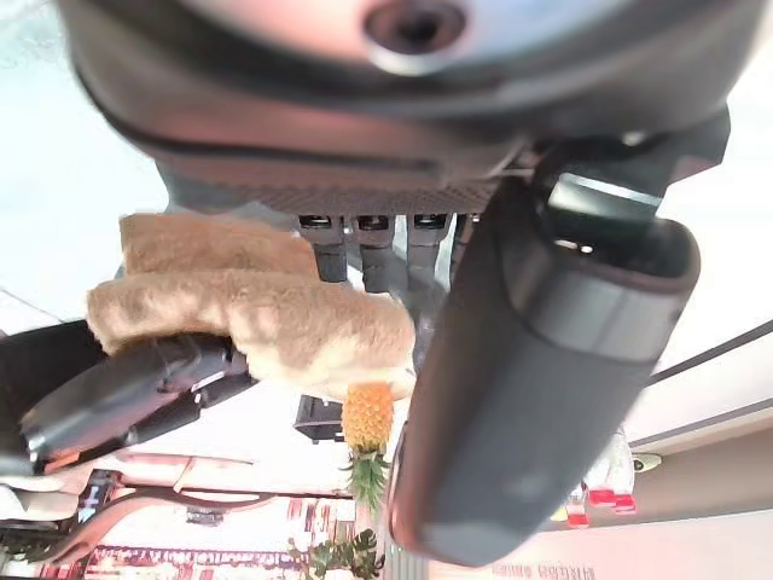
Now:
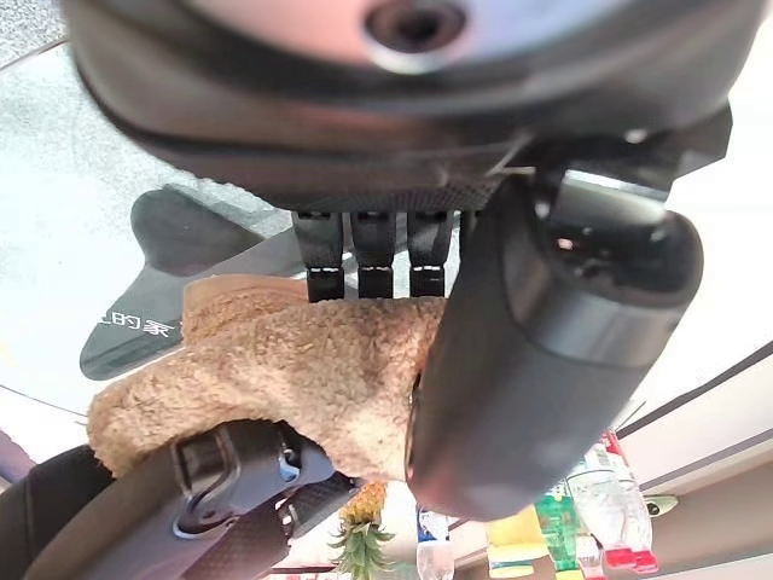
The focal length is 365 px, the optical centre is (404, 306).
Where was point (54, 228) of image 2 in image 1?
[87, 159]
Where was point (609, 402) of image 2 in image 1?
on the gripper
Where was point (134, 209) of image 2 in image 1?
hidden
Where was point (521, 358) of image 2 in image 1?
on the gripper
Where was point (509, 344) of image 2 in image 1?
on the gripper
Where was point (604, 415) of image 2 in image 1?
on the gripper
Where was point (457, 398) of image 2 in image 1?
on the gripper
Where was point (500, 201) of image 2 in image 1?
on the gripper
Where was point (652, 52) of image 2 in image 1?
on the gripper
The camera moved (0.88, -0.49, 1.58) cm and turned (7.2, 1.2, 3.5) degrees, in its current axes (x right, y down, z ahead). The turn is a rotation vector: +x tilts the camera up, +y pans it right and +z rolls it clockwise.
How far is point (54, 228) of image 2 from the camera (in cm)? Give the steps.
Match in image 1: (87, 159)
Lens distortion: small
Without the rotation = (87, 159) rotated by (-7.2, -1.2, -3.5) degrees = (79, 227)
Parallax in x = 79 - 54 = 25 px
Pixels from centre = 79 - 404 = -325 px
Depth = (focal length × move right - pixels from centre × move ahead) / parallax = (365 × 0.88 - (-325) × 1.58) / 25 = (321.2 - (-513.5)) / 25 = 834.7 / 25 = 33.4 cm
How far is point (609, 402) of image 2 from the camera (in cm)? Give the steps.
Match in image 1: it moves with the camera, so can't triangulate
Estimated depth ≈ 6.4 cm
